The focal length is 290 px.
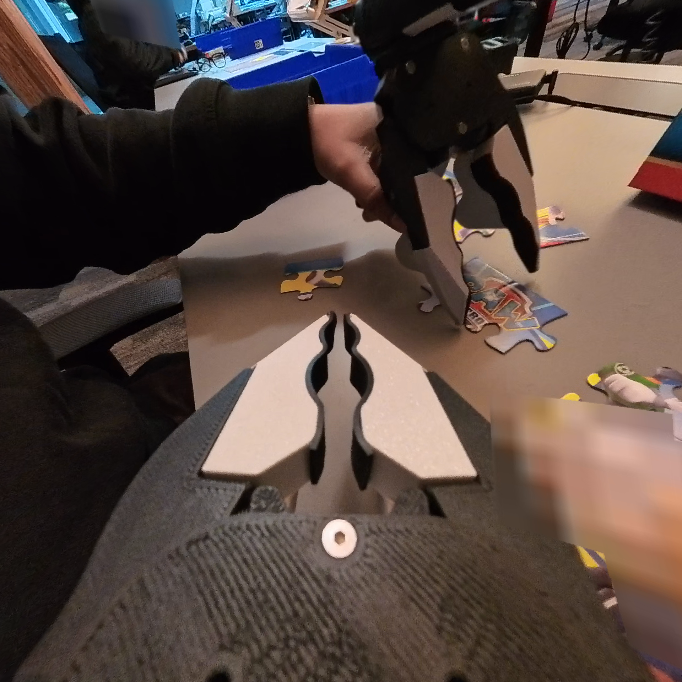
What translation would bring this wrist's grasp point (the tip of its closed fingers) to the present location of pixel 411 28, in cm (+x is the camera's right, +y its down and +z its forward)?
(3.4, -13.8, -1.3)

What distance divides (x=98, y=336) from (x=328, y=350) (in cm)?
35.8

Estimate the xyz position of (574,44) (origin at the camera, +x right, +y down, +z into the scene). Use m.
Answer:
(1.450, -1.838, 1.774)

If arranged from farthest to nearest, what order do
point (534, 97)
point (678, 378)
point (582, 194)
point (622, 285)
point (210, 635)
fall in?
1. point (534, 97)
2. point (582, 194)
3. point (622, 285)
4. point (678, 378)
5. point (210, 635)

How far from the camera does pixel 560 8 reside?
3.00 metres

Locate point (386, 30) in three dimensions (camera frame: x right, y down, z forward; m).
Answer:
(0.024, -0.159, 0.147)

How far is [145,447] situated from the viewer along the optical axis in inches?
9.11

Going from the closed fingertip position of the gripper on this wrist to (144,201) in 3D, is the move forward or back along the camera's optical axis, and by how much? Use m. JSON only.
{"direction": "forward", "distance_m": 0.087}

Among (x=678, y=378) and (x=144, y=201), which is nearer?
(x=678, y=378)

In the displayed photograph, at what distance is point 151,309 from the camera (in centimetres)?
35.5

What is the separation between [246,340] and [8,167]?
207mm

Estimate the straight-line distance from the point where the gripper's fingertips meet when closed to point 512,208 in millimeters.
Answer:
149

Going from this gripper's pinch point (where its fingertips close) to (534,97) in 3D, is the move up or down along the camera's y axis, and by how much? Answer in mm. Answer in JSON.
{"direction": "up", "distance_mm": 339}

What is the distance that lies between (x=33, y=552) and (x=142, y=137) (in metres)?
0.28

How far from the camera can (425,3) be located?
127mm

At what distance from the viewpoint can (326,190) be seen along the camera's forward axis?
393 millimetres

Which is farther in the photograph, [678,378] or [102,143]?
[102,143]

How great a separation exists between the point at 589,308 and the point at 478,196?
0.11 metres

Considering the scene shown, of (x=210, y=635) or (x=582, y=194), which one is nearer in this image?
(x=210, y=635)

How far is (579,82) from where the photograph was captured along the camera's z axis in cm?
45.3

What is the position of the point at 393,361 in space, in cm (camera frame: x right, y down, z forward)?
(1.8, 0.7, 9.9)

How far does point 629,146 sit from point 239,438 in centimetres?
48.2

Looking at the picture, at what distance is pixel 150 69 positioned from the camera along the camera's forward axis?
1539 millimetres

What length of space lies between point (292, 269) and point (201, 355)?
12.1 cm

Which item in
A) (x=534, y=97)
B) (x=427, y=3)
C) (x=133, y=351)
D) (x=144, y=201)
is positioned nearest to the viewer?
(x=427, y=3)

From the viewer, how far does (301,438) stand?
72mm

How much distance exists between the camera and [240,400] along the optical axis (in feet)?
0.27
